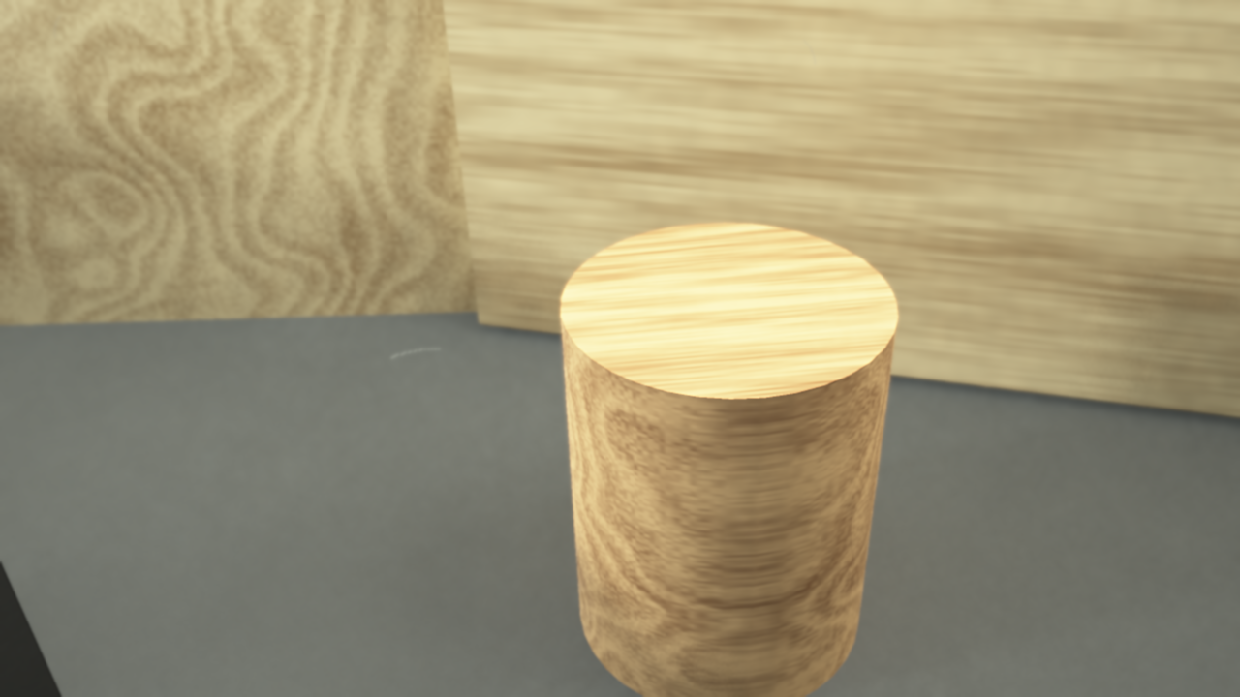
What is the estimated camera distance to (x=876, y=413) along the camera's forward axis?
0.590 ft

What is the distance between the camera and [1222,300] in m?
0.251

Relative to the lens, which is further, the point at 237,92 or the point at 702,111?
the point at 237,92

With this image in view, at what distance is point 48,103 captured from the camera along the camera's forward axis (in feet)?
0.929

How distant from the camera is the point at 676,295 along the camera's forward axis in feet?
0.615

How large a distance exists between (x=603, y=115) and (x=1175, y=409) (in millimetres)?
152

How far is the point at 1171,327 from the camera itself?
257 millimetres

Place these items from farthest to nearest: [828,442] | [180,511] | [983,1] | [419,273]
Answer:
[419,273] > [180,511] > [983,1] > [828,442]

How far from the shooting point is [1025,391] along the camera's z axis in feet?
0.920

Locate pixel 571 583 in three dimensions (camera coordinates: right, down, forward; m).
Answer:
(-0.010, 0.048, 0.230)

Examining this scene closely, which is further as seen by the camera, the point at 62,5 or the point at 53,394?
the point at 53,394

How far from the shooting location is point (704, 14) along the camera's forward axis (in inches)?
9.66

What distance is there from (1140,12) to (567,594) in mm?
162

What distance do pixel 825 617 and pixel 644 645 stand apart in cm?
3.2

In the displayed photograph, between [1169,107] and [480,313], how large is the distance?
0.563 feet

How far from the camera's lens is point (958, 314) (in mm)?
269

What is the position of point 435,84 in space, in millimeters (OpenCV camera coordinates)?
(-46, -66, 282)
